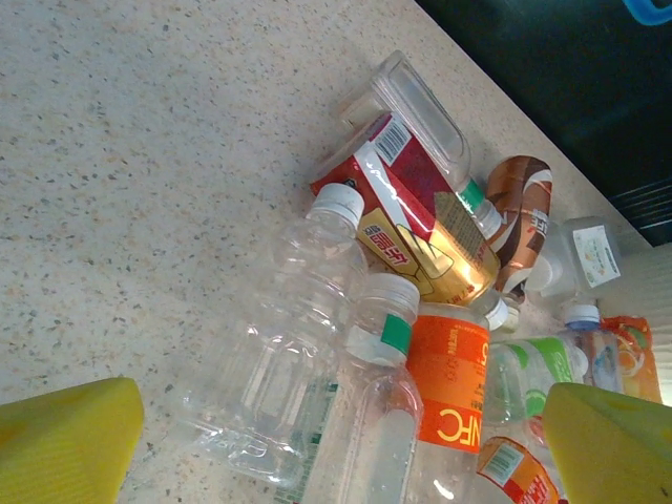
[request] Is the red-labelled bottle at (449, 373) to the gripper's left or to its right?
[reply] right
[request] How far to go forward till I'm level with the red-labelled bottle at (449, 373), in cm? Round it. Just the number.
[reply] 12
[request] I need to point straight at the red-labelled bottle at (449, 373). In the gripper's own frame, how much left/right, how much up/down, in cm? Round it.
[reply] right 7, then down 11
